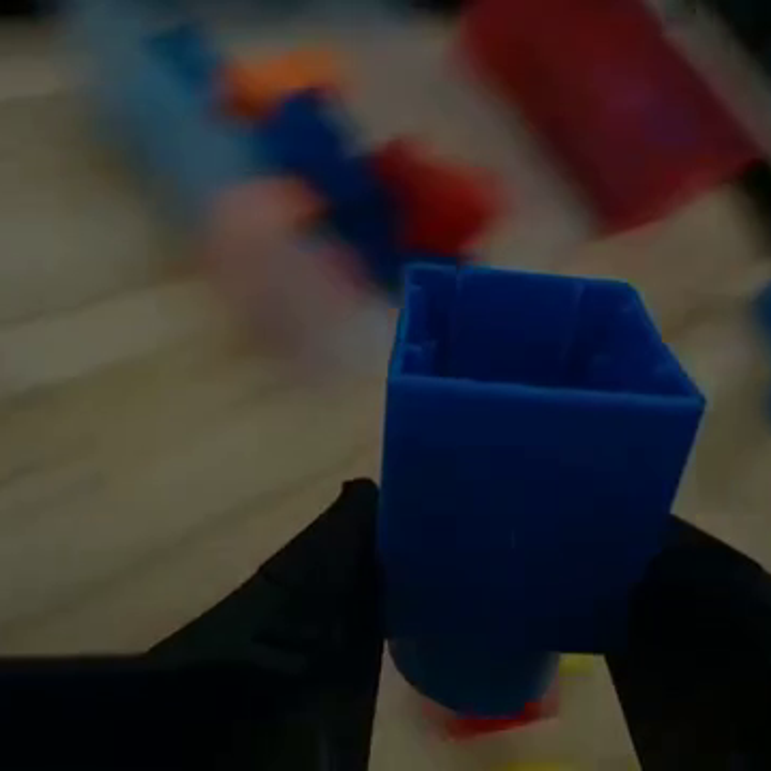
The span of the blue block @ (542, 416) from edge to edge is 3 cm.
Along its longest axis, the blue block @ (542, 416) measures 5 cm.
